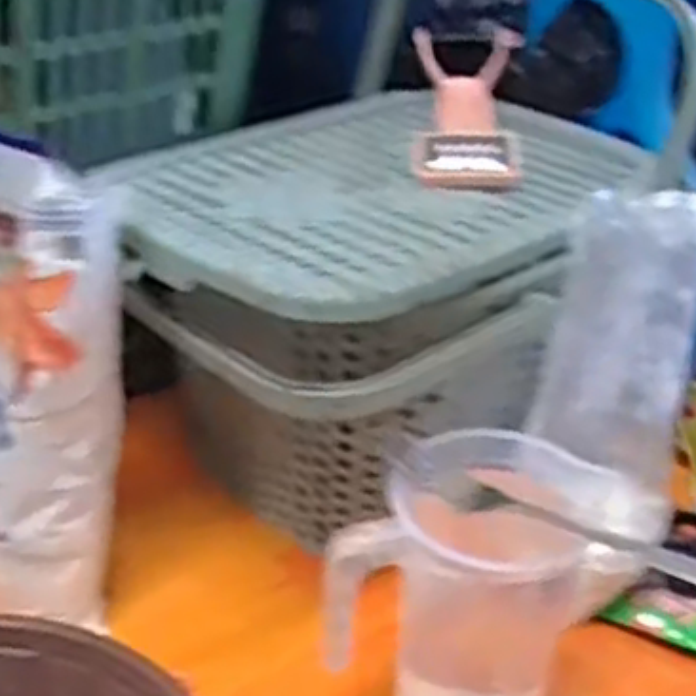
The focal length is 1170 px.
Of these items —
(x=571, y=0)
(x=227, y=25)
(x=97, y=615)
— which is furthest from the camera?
(x=571, y=0)

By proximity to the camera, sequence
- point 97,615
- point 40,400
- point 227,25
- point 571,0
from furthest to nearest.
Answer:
1. point 571,0
2. point 227,25
3. point 97,615
4. point 40,400

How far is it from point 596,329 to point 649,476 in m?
0.081

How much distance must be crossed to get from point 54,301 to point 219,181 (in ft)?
0.551

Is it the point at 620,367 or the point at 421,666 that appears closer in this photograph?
the point at 421,666

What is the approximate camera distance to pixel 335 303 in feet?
1.703

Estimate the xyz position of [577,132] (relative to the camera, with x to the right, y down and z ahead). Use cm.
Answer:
(14.5, -13.6, 73.8)

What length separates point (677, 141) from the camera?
657mm

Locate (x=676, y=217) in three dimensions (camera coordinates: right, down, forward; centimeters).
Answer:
(16.5, -6.5, 58.3)

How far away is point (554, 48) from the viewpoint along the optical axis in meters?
0.810

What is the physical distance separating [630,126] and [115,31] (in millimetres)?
352

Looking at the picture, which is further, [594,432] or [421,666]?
[594,432]

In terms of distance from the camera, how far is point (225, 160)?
2.254 feet

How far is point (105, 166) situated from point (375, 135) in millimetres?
171

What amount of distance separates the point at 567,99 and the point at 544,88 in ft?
0.056

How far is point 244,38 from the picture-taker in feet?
2.342

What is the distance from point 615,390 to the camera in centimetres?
59.8

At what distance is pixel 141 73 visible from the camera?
0.655 m

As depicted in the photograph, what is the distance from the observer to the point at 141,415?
74.4 cm

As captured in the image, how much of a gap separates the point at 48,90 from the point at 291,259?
0.540 feet

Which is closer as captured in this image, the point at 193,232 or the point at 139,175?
the point at 193,232

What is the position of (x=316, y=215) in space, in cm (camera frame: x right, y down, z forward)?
(-1.6, -6.8, 61.3)

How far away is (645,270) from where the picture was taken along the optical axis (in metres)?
0.576
